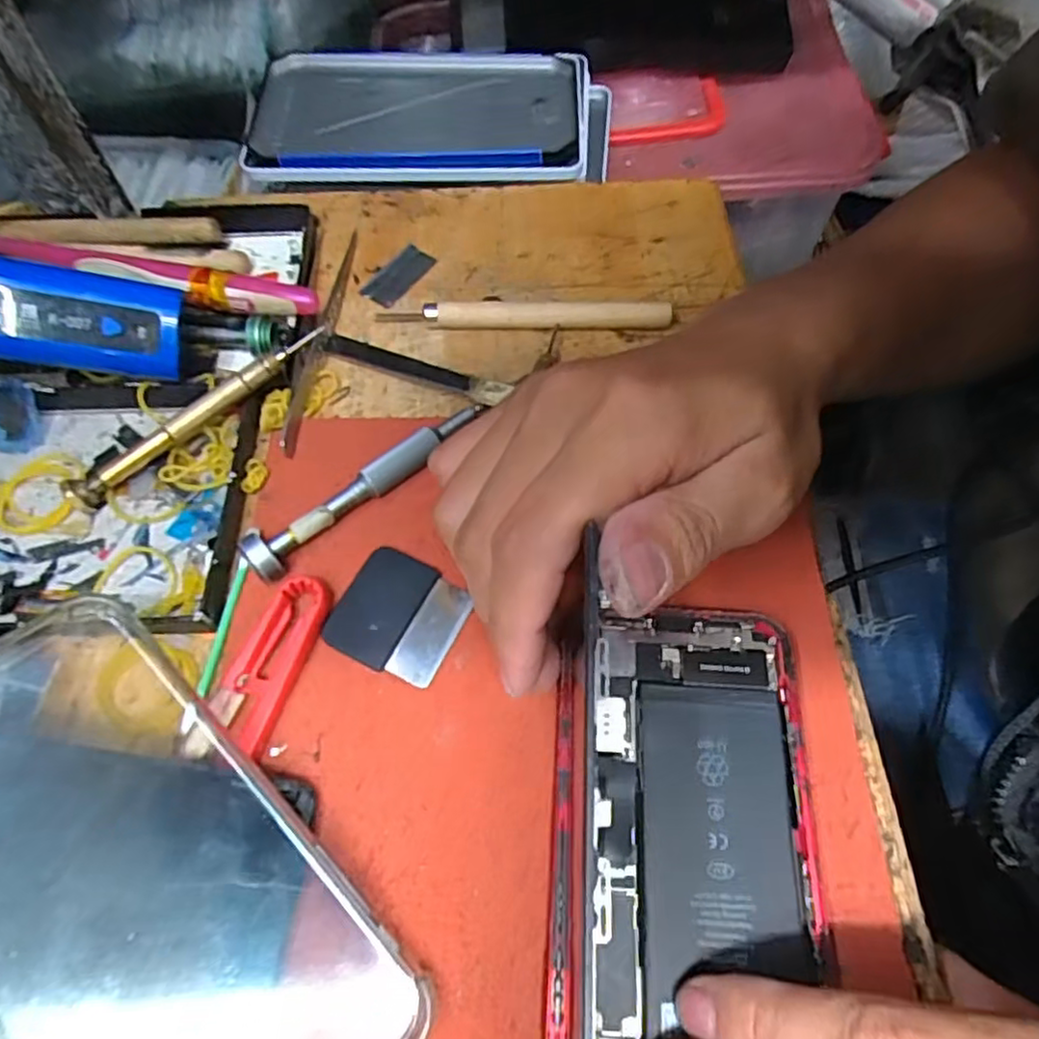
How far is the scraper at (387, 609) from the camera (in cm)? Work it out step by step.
Edge pixels: (347, 588), (451, 647)
True span across the view ≈ 4.1 cm
Span in pixels = √((451 - 347)² + (647 - 588)²) = 120 px
Focal length ≈ 660 px
Depth = focal length · true span / span in pixels = 660 · 4.1 / 120 = 22.5 cm
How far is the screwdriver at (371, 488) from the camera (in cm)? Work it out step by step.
Edge pixels: (254, 572), (474, 404)
True span across the view ≈ 10.2 cm
Span in pixels = √((474 - 254)² + (572 - 404)²) = 277 px
Depth = focal length · true span / span in pixels = 660 · 10.2 / 277 = 24.3 cm
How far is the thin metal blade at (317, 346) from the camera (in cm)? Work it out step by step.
Edge pixels: (355, 230), (282, 451)
True span across the view ≈ 10.0 cm
Span in pixels = √((355 - 282)² + (451 - 230)²) = 233 px
Depth = focal length · true span / span in pixels = 660 · 10.0 / 233 = 28.3 cm
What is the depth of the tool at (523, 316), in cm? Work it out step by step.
Edge pixels: (375, 316), (674, 314)
True span across the view ≈ 13.0 cm
Span in pixels = √((674 - 375)² + (316 - 314)²) = 299 px
Depth = focal length · true span / span in pixels = 660 · 13.0 / 299 = 28.7 cm
